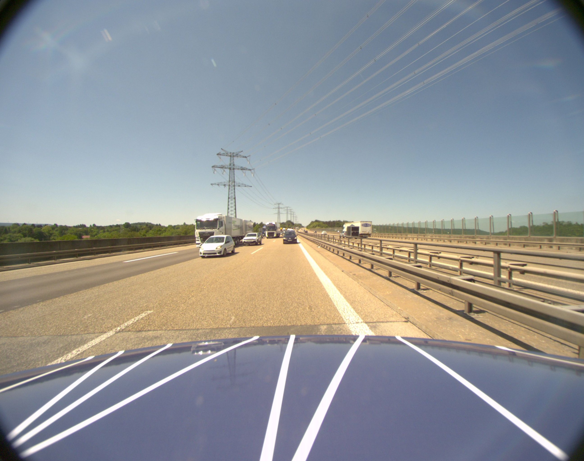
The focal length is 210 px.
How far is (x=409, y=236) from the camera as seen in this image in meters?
42.1

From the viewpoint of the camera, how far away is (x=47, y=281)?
837cm

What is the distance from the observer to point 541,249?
19376mm

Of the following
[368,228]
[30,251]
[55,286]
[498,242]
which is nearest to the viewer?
[55,286]

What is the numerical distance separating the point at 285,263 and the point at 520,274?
27.5 feet

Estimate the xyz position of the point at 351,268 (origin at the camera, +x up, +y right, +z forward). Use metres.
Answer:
(-1.44, 2.33, 8.24)

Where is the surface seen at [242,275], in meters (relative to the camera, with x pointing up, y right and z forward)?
(-1.72, -2.06, 8.30)

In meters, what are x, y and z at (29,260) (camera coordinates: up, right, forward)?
(-1.62, -15.28, 11.88)

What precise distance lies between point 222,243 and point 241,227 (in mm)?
14659

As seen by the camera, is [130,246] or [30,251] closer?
[30,251]

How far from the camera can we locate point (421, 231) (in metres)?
38.8

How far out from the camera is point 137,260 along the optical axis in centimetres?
1464

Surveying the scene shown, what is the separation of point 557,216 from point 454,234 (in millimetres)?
11998

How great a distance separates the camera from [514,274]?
14.9 feet

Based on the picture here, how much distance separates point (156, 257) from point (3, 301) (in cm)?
1046

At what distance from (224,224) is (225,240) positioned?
8.49 metres

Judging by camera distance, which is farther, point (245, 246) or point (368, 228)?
point (368, 228)

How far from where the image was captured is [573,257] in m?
14.1

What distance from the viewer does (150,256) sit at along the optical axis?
56.3 ft

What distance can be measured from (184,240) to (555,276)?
114ft

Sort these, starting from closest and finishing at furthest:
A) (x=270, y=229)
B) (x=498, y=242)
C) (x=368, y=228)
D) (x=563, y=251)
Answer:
1. (x=563, y=251)
2. (x=498, y=242)
3. (x=368, y=228)
4. (x=270, y=229)

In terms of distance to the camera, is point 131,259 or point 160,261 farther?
point 131,259

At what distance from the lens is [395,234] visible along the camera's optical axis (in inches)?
1899
